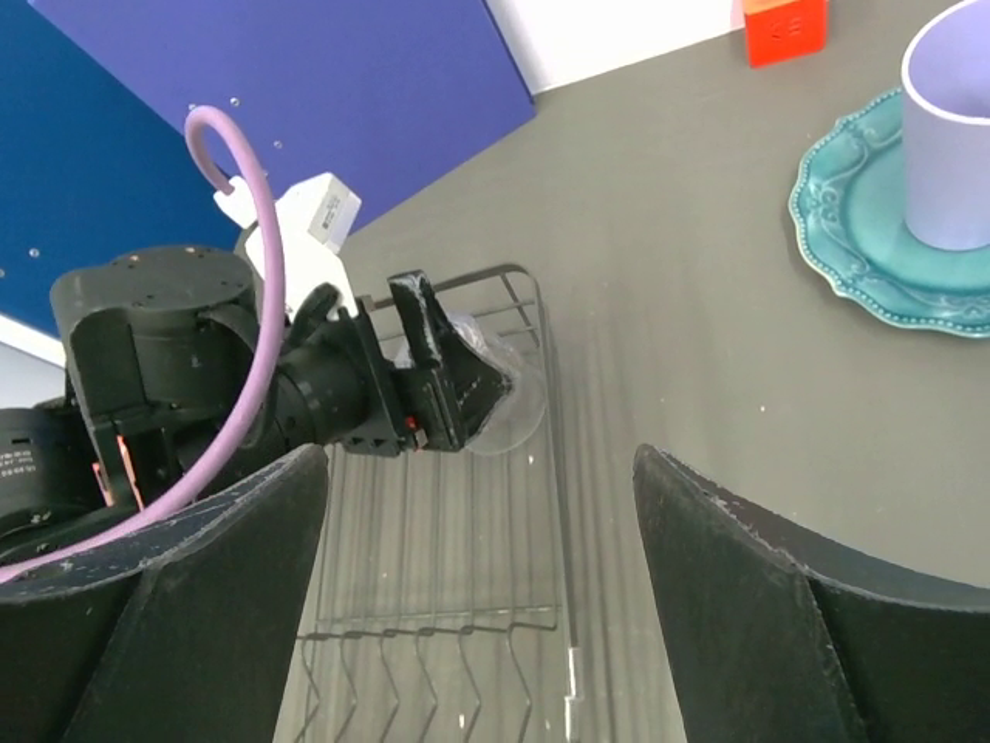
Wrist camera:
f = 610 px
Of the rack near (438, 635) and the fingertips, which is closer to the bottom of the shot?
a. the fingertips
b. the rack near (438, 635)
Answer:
b. the rack near (438, 635)
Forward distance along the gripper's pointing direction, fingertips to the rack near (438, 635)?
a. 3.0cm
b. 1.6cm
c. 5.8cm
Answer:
c. 5.8cm
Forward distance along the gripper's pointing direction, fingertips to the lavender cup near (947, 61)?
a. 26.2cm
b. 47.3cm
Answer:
a. 26.2cm
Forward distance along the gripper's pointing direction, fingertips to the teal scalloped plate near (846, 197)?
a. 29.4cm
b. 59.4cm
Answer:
a. 29.4cm
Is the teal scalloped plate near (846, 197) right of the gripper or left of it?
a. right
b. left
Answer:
a. right
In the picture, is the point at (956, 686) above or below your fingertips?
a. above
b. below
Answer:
b. below
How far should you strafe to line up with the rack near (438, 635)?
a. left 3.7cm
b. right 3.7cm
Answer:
a. left 3.7cm
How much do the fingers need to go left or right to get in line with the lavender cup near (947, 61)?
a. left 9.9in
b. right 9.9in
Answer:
b. right 9.9in
